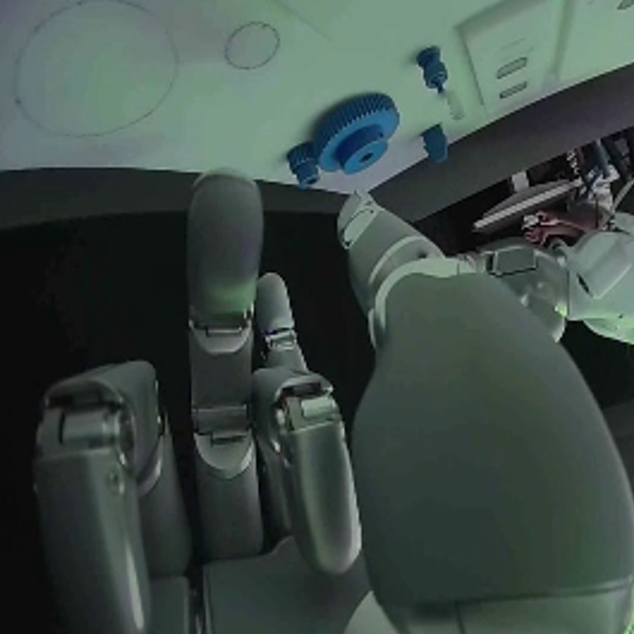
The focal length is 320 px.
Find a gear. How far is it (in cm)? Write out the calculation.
Location: (355, 135)
Endpoints: (317, 154), (398, 114)
Size in pixels = √((398 - 317)² + (154 - 114)²) = 90 px
Physical size ≈ 5.8 cm
Depth = focal length × physical size / size in pixels = 320 × 5.8 / 90 = 20.6 cm
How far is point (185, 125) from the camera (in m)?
0.135
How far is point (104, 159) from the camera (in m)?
0.120
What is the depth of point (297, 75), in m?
0.141
